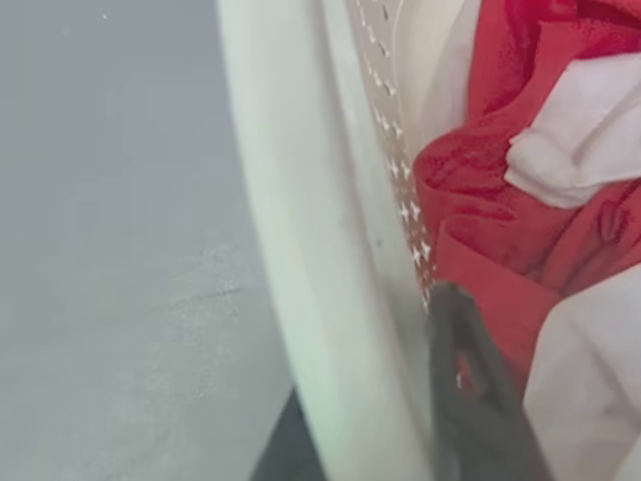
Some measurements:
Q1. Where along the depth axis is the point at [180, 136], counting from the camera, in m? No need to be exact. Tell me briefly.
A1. Looks like 0.25 metres.

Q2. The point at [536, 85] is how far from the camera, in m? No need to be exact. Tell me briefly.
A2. The camera is 0.22 metres from the point at [536, 85].

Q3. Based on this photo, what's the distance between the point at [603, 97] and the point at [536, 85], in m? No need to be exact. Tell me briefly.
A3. Just about 0.02 metres.

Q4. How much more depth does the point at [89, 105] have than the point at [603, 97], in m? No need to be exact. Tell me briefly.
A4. The point at [89, 105] is 0.05 metres farther back.

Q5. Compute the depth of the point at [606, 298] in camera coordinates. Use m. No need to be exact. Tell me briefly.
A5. The depth is 0.18 metres.

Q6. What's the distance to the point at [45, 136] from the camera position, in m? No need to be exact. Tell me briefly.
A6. Close to 0.26 metres.

